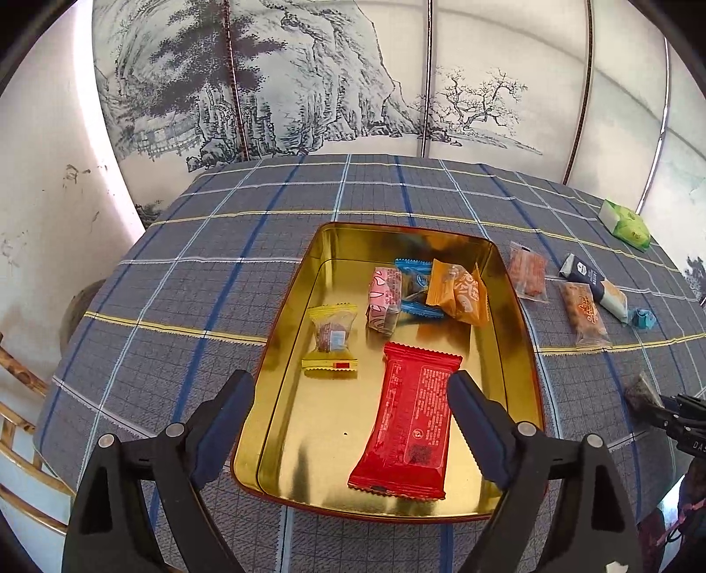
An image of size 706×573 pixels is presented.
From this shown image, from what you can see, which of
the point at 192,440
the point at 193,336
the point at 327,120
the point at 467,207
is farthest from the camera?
the point at 327,120

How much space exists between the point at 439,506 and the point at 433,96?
0.796 m

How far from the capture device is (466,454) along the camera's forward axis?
0.157 metres

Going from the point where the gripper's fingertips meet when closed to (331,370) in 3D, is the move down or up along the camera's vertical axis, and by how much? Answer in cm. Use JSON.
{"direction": "down", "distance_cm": 2.0}

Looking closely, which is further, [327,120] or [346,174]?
[327,120]

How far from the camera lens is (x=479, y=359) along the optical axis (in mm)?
208

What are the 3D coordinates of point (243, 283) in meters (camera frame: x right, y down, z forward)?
(-0.116, -0.018, 0.277)

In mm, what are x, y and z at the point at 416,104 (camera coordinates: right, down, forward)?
(171, -511, 560)

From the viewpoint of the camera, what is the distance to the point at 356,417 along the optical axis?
0.181 meters

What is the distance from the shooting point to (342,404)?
0.188 m

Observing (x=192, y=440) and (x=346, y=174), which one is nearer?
(x=192, y=440)

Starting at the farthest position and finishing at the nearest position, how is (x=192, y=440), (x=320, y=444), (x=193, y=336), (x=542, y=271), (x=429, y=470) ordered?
(x=542, y=271)
(x=193, y=336)
(x=320, y=444)
(x=429, y=470)
(x=192, y=440)

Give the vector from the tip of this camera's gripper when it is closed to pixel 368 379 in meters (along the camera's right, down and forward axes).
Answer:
(0.013, 0.026, 0.071)

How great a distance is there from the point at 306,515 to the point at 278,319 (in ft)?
0.444

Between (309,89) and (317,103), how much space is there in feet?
0.158

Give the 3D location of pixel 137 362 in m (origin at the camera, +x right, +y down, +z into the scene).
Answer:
(-0.214, 0.063, 0.204)

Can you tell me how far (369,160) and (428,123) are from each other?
25.1cm

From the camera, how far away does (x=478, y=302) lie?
21.1cm

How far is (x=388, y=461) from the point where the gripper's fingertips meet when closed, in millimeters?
71

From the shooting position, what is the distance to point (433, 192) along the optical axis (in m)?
0.420

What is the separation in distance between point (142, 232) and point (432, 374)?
1.106 m

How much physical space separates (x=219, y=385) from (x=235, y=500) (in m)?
0.095

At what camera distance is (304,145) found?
2.118 ft

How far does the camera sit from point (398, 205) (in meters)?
0.385

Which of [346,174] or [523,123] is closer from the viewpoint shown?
[346,174]

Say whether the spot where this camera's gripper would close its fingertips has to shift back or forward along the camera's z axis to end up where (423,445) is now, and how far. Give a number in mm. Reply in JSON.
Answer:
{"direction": "forward", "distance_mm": 21}

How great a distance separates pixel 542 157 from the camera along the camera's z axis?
588 millimetres
